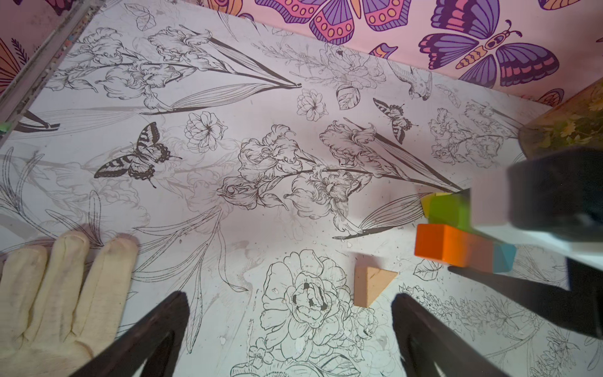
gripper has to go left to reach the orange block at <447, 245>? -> no
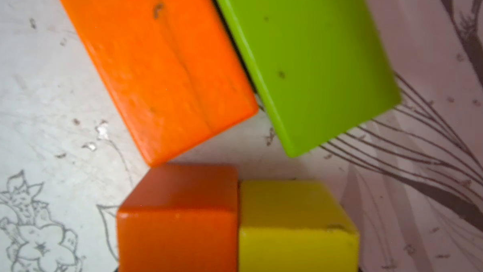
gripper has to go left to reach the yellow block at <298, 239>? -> no
